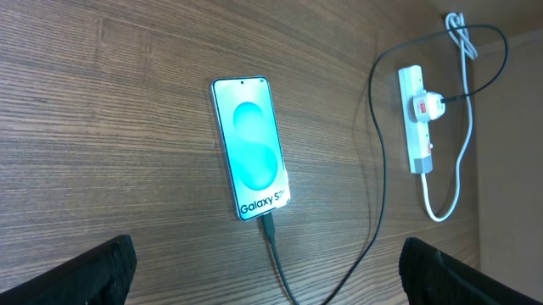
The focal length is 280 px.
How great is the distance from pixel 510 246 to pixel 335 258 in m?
0.669

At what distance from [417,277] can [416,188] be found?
0.516 meters

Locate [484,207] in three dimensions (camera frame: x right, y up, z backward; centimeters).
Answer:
(61.2, -15.8, -78.4)

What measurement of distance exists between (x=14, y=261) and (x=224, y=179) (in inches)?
6.35

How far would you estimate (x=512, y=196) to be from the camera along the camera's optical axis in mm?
737

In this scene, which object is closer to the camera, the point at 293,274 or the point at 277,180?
the point at 277,180

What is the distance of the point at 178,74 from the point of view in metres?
0.252

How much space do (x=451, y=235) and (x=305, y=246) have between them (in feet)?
1.643

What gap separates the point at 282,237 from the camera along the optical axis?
31.9 centimetres

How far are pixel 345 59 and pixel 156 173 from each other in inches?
12.50

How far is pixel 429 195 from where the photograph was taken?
580mm

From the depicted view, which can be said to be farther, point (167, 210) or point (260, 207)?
point (260, 207)

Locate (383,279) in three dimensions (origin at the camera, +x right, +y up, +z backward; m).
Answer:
(0.185, -0.209, -0.454)

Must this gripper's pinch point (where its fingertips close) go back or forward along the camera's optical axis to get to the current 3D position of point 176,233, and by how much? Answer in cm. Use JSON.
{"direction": "forward", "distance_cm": 14.9}

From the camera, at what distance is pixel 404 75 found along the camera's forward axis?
51.0cm

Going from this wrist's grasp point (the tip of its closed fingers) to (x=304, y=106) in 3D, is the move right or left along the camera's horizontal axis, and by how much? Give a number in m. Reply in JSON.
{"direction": "right", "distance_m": 0.042}

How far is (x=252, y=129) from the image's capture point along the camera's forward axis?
290 millimetres

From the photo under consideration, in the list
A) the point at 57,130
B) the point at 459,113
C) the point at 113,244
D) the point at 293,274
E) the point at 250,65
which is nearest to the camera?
the point at 113,244

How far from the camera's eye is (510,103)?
2.447 feet

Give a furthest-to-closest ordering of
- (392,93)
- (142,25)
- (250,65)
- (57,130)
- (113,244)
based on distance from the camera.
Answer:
(392,93) > (250,65) > (142,25) > (57,130) > (113,244)

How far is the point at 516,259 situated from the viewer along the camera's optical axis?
2.381ft

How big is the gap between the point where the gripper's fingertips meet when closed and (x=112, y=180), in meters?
0.173

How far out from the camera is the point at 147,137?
9.15 inches

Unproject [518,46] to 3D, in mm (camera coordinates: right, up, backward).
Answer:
(671, 292, -741)

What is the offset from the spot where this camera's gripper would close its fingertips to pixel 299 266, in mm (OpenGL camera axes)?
(35, -105, -241)

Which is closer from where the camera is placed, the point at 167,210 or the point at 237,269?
the point at 167,210

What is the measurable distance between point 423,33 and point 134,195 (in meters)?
0.657
